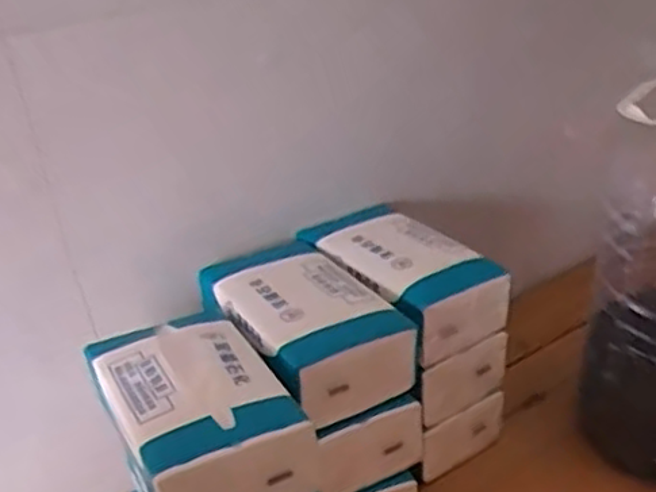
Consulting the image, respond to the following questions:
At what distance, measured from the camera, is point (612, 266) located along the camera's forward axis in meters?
0.677

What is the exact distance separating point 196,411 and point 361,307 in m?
0.139

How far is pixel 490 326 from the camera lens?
1.991 feet

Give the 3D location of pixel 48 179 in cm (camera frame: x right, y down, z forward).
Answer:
(-20.1, -4.6, 64.7)

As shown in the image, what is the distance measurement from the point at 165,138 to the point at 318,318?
208mm

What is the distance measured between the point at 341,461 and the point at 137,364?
0.144 meters

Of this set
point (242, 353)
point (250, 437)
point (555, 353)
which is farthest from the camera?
point (555, 353)

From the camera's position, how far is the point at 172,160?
2.253ft

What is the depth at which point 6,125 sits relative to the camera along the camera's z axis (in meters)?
0.582

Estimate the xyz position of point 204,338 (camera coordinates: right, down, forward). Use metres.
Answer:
(-0.076, 0.060, 0.531)

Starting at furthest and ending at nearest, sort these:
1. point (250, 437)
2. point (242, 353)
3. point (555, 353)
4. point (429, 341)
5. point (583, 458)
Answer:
point (555, 353)
point (583, 458)
point (429, 341)
point (242, 353)
point (250, 437)

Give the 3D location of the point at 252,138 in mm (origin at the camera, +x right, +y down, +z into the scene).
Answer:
(-60, -87, 711)

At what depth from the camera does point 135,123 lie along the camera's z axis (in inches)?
25.17

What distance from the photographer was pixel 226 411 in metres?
0.471

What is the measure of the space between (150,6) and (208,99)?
121mm

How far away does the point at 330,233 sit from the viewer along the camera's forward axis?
0.678m

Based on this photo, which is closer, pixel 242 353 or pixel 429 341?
pixel 242 353

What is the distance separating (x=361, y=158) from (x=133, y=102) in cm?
30.3

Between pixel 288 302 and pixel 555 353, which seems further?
pixel 555 353

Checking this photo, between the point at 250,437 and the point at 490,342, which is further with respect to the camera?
the point at 490,342

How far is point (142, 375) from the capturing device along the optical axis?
19.73 inches

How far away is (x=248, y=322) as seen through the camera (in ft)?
1.840

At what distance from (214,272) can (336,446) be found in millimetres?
168
